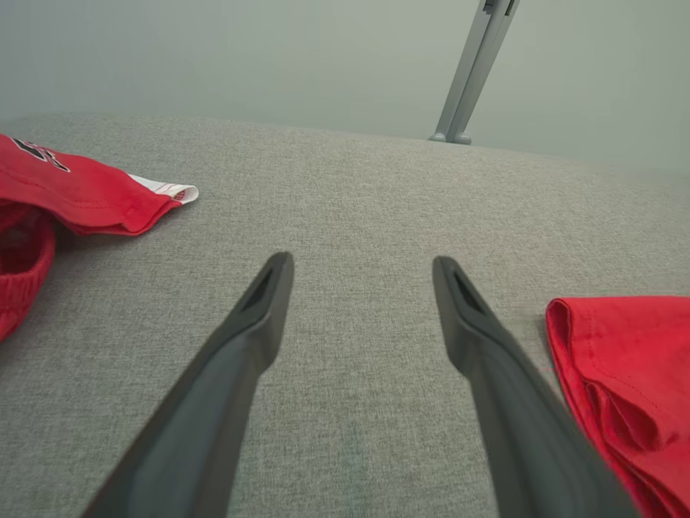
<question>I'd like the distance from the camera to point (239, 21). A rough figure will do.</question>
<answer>461 mm</answer>
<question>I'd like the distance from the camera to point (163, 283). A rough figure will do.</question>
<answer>197 mm</answer>
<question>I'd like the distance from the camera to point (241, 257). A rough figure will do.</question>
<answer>216 mm</answer>
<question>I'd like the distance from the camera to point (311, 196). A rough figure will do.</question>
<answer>268 mm</answer>
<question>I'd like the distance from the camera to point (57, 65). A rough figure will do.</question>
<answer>449 mm</answer>
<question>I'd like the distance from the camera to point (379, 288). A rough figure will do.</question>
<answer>217 mm</answer>
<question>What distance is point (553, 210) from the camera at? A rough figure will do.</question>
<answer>310 mm</answer>
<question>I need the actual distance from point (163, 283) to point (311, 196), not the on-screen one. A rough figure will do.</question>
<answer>121 mm</answer>
